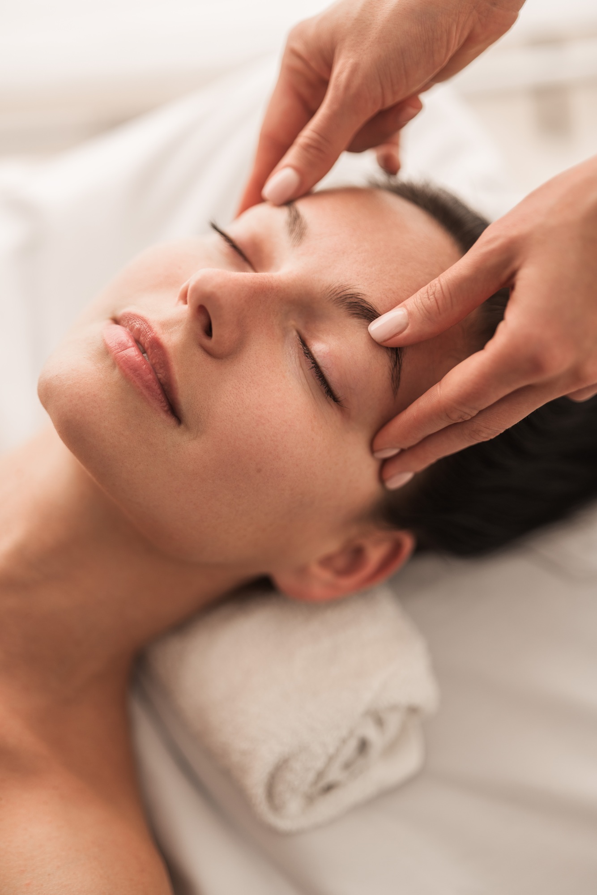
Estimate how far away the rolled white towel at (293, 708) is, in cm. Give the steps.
Opposite edges: (207, 752), (416, 627)
Physical span ≈ 9.0 cm
Span in the image = √((416 - 207)² + (752 - 627)²) = 244 px
Focal length ≈ 2020 px
Distance from the camera = focal length · physical span / span in the image = 2020 · 9.0 / 244 = 74.5 cm
